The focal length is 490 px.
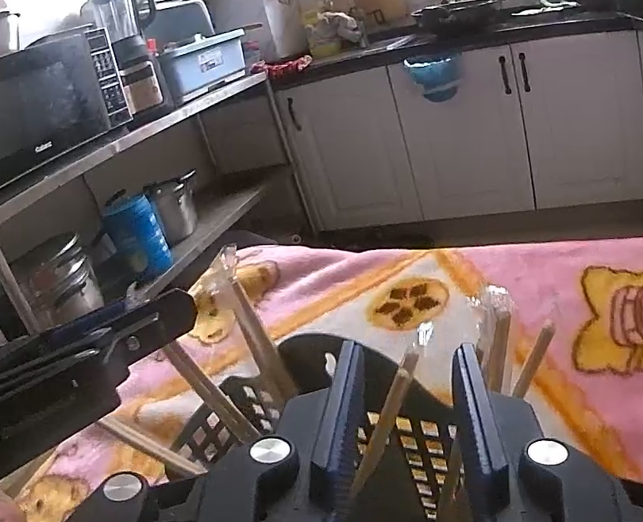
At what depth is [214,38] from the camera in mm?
1446

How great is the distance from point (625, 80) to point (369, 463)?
1.488 meters

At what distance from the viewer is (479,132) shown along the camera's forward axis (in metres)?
1.496

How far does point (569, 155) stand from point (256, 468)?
1610 mm

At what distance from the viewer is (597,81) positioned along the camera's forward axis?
4.094 feet

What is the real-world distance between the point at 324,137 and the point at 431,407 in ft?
5.233

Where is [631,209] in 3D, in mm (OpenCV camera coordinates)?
(1033, -168, 1393)

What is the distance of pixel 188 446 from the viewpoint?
0.267m

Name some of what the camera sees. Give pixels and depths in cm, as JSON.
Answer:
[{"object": "basket", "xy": [411, 455], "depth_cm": 24.0}, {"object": "sleeved chopstick", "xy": [391, 416], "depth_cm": 20.6}]

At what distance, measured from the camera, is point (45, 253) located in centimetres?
96.2

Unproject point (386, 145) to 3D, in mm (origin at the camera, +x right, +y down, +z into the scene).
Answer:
(219, -401, 1651)

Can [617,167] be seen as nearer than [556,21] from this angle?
No

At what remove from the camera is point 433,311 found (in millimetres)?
487

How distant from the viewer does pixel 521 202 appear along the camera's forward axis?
157.6 centimetres

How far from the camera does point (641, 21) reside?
3.247 ft

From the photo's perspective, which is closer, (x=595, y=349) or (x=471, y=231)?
(x=595, y=349)

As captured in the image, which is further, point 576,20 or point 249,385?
point 576,20

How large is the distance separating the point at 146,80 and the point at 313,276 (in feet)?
2.879
